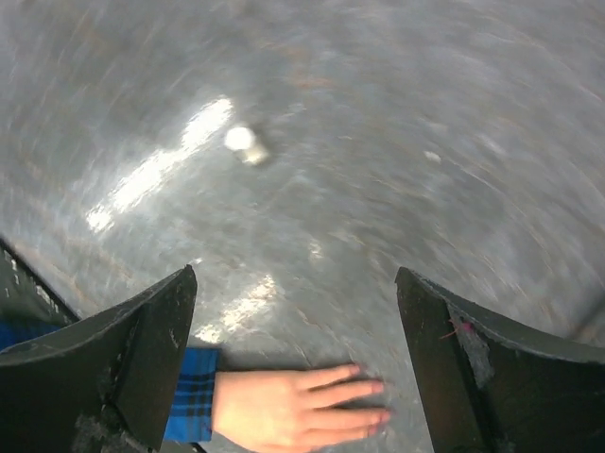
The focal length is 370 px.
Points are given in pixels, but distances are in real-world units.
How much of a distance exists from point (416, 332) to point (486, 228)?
0.259 metres

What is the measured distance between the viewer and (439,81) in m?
0.326

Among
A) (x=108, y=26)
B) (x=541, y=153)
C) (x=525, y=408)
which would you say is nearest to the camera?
(x=525, y=408)

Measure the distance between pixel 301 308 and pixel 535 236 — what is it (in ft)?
0.762

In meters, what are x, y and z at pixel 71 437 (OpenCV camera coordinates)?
(-0.044, 0.040, 0.070)

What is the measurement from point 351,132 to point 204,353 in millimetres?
245

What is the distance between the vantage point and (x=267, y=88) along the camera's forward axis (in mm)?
324

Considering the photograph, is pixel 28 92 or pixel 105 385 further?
pixel 28 92

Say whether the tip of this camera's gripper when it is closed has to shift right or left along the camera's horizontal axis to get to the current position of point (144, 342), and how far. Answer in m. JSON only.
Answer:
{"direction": "left", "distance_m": 0.041}

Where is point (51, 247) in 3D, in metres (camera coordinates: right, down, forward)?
(-0.231, 0.019, 0.339)

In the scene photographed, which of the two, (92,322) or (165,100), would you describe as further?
(165,100)

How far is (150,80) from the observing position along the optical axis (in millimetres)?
321

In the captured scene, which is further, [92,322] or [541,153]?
[541,153]

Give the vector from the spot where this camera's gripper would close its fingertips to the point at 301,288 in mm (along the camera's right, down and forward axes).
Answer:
(2, 37, 200)

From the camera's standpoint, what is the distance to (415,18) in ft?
1.044

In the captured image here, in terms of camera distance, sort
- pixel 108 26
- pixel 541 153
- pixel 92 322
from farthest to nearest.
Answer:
pixel 541 153
pixel 108 26
pixel 92 322

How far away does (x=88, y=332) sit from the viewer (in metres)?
0.086

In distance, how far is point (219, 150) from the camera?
0.330 metres

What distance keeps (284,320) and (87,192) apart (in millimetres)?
215

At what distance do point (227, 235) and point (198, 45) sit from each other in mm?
168

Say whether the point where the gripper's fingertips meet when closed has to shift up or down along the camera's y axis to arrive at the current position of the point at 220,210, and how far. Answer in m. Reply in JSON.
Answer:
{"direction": "up", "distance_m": 0.036}

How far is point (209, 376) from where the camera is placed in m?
0.326

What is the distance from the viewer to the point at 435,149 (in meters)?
0.334

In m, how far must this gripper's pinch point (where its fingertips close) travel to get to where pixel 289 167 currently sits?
0.199

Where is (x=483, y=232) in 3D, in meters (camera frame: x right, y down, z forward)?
(0.172, 0.005, 0.345)

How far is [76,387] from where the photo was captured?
7.1 cm

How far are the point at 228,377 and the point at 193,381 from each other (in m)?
0.031
